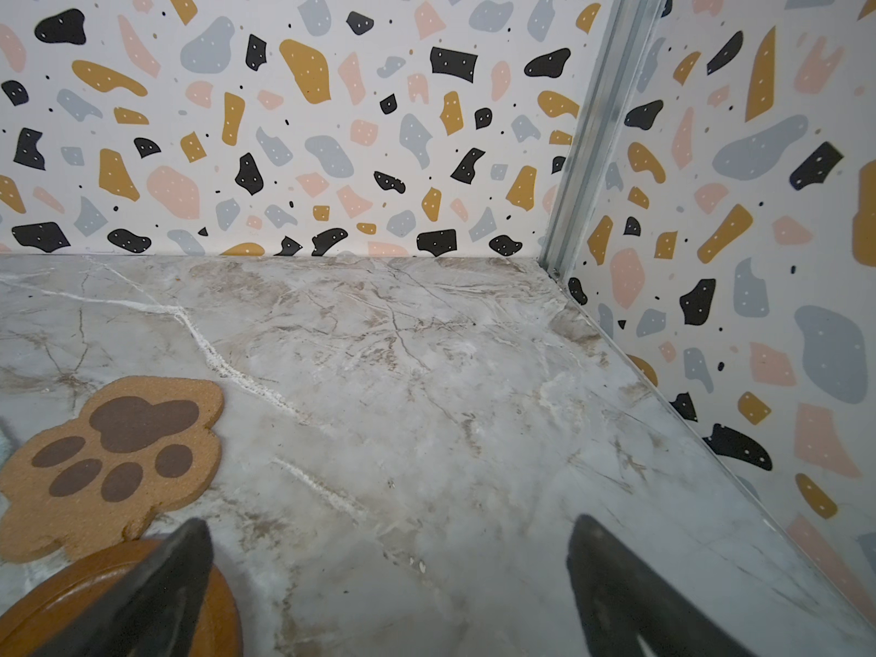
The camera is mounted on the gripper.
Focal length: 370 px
The gripper-frame move from the fingertips to the orange coaster at (38,617) is 15 centimetres to the left, 9 centimetres down and 3 centimetres forward.
The axial distance from the jaws to the paw coaster at (126,464) is 10 centimetres.
With respect to the gripper tips, the lateral displacement of the paw coaster at (126,464) is 15 centimetres to the left.
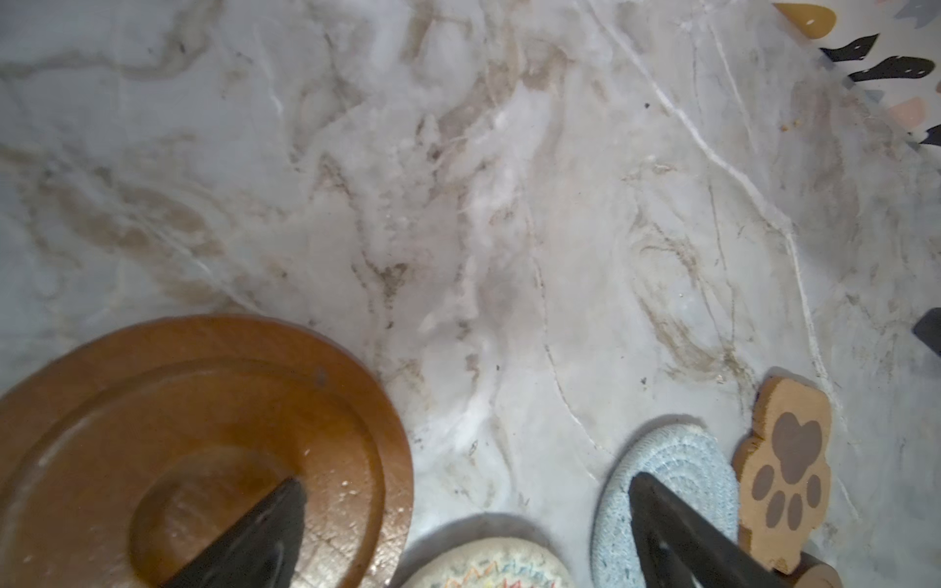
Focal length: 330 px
The gripper-frame move from the fingertips to the brown disc at (158,427) is 8 centimetres to the left, 2 centimetres up and 1 centimetre forward.
The axial distance from the jaws to the woven round at (678,452) is 6 centimetres.
With respect to the gripper tips, the lateral displacement of the woven round at (678,452) is 11 centimetres to the right.
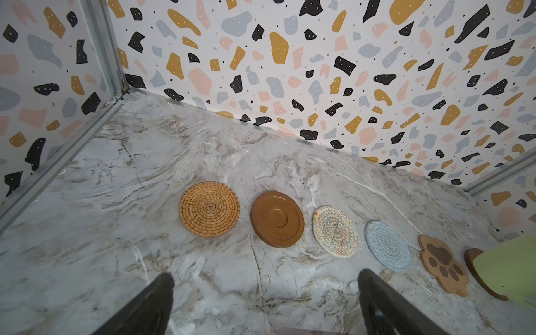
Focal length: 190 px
The axial distance from the jaws to the woven round at (209,207) is 22 centimetres.
With respect to the gripper tips, the lateral displacement of the brown disc at (278,222) is 3 centimetres to the right.
